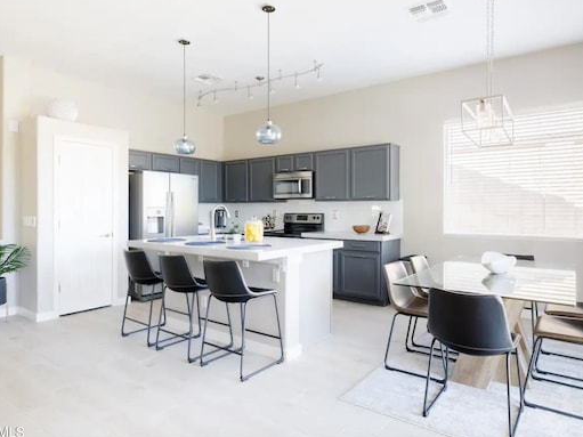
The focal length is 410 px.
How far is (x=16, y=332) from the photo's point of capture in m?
4.10

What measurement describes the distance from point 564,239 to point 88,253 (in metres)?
5.35

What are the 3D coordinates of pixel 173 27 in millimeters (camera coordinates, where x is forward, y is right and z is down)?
(3902, -1115, -1815)

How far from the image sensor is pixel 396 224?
5402mm

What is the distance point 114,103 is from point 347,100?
10.8 feet

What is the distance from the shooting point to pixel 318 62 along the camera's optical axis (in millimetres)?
4708

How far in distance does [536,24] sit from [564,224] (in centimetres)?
206

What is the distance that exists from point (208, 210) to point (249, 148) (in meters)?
1.29

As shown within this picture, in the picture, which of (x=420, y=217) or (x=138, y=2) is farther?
(x=420, y=217)

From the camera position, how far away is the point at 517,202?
4569 millimetres

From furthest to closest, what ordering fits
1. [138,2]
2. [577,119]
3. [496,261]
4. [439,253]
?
[439,253] → [577,119] → [138,2] → [496,261]

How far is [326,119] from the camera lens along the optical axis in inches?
239

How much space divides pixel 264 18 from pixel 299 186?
2.70 meters

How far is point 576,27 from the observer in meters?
3.72

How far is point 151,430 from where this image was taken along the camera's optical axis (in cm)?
229

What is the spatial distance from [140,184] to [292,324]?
125 inches

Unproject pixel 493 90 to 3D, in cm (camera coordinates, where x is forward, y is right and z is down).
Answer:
(461, 234, -148)

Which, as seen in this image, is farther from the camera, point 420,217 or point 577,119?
point 420,217

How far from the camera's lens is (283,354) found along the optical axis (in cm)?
323

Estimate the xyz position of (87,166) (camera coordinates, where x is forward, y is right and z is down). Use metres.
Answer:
(4.89, -2.39, -0.62)

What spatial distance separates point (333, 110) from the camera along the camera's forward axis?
5.98m

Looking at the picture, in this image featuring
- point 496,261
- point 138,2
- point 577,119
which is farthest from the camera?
point 577,119

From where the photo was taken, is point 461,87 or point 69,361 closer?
point 69,361
